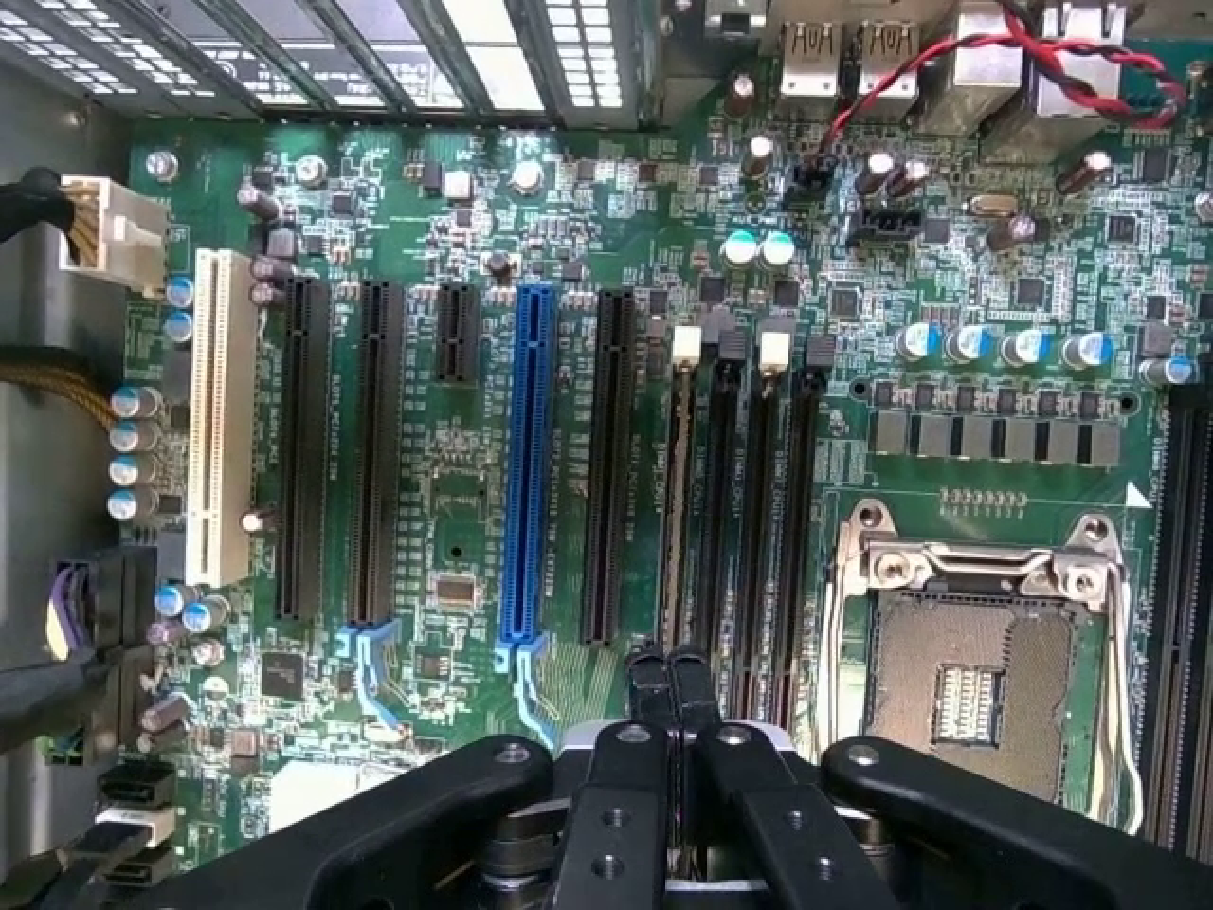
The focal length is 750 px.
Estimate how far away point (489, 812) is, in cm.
9.5
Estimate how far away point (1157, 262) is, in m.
0.185
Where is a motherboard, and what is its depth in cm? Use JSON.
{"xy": [558, 402], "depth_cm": 19.7}
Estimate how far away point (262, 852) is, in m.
0.079
